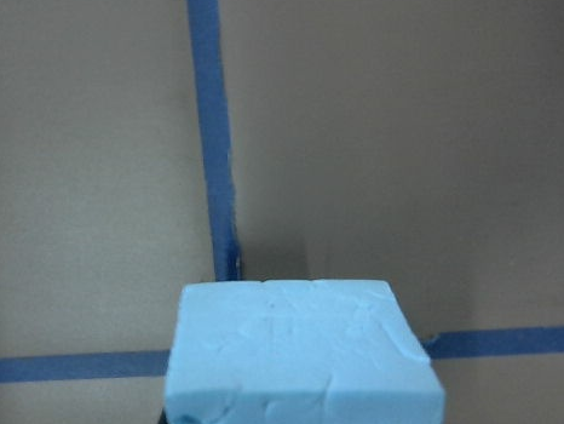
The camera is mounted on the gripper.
### Estimate the camera's range to pixel (72, 23). Tell me briefly.
It's roughly 0.182 m from the lens.

### I'd like to know the distance between pixel (44, 183) and pixel (259, 159). Tell me briefly.
Looks like 0.076 m.

### Pixel (62, 353) is how far from the camera? Tell me briefly.
It's about 0.203 m away.

### I'm trying to tell which is farther from the camera, pixel (219, 313) or pixel (562, 293). Tell me briefly.
The more distant is pixel (562, 293).

